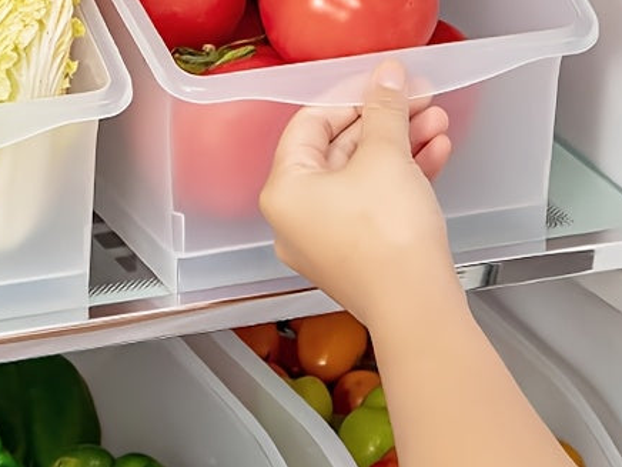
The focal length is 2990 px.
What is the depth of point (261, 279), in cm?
130.3
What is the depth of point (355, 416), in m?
1.501
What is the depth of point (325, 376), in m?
1.550
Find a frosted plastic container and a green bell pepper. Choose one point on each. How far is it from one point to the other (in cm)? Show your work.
Frosted plastic container: pixel (226, 146), depth: about 128.2 cm
Green bell pepper: pixel (24, 404), depth: about 152.7 cm
Gap across the image: about 17.1 cm
Depth gap = 152.7 - 128.2 = 24.5 cm
Total distance = sqrt(gap across the image^2 + depth gap^2) = sqrt(17.1^2 + 24.5^2) = 29.9 cm
